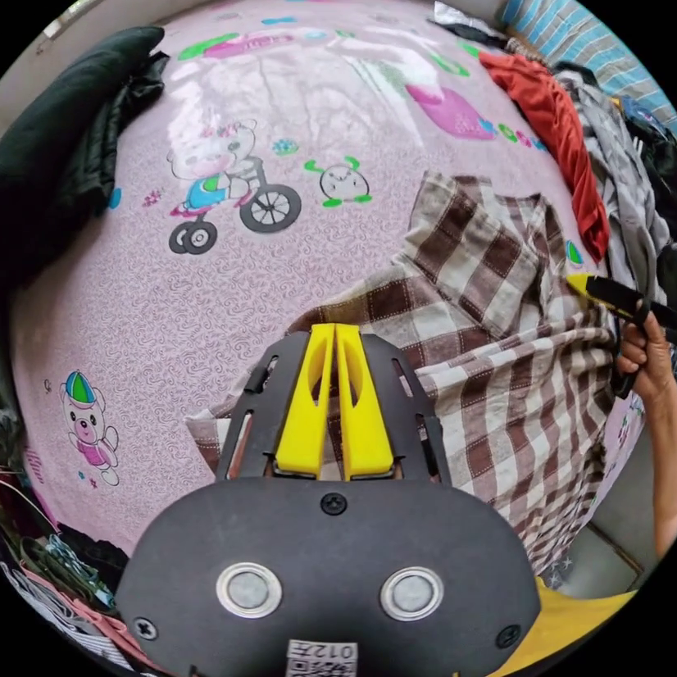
1. Between the surface at 359,154 and the surface at 343,169, what's the distance? Tell me briefly.
The straight-line distance between the surface at 359,154 and the surface at 343,169 is 3.1 centimetres.
2. Does this frame include the brown plaid shirt?
Yes
